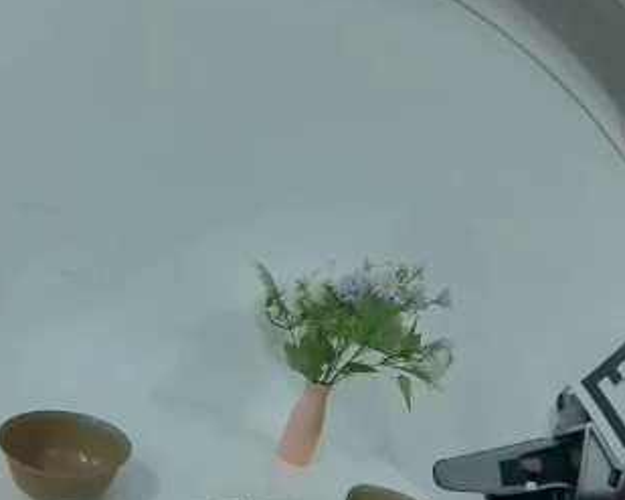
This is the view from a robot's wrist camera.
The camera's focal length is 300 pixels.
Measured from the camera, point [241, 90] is 0.67m away.
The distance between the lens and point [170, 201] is 0.57m.
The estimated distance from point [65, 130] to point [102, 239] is 0.27m.
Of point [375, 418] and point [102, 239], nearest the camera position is point [102, 239].
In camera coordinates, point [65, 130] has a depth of 0.54m.
